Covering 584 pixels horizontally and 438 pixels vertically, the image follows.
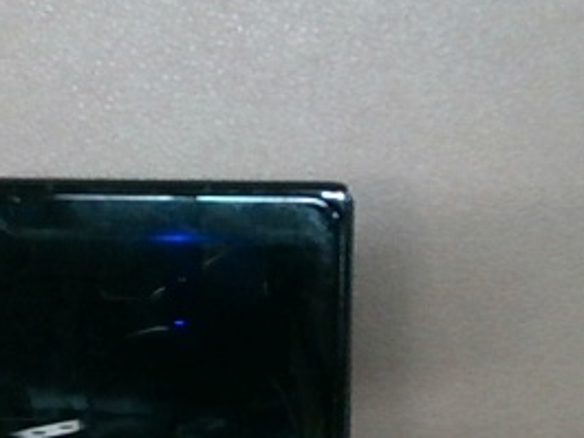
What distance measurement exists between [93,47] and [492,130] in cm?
6.8

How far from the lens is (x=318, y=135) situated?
0.145 m

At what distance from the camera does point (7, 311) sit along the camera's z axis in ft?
0.420

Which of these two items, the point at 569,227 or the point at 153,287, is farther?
the point at 569,227

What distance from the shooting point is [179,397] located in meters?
0.131

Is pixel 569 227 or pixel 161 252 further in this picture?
pixel 569 227

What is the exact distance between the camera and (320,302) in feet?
0.435

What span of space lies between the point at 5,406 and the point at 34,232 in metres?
0.028

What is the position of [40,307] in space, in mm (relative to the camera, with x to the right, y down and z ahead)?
(-39, 14, 128)

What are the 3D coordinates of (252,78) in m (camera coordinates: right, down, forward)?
(-0.007, -0.023, 0.143)

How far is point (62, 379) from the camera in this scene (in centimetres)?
12.9

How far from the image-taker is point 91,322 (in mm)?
129

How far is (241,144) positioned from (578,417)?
75mm

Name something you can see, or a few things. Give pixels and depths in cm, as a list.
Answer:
- long black phone (131, 370): 13.0 cm

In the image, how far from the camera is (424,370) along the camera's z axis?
15.0cm

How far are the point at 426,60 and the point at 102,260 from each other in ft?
0.206

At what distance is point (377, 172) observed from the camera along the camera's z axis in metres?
0.146
